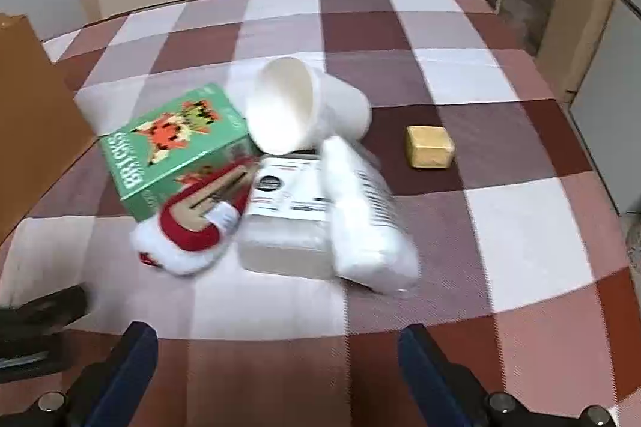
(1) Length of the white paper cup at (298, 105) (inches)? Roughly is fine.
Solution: That's around 4 inches.
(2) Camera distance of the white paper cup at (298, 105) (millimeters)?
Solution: It's roughly 246 millimeters from the lens.
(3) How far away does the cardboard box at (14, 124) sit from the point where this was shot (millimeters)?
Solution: The depth is 263 millimeters.
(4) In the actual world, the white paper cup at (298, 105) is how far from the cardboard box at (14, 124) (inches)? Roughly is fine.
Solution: roughly 10 inches
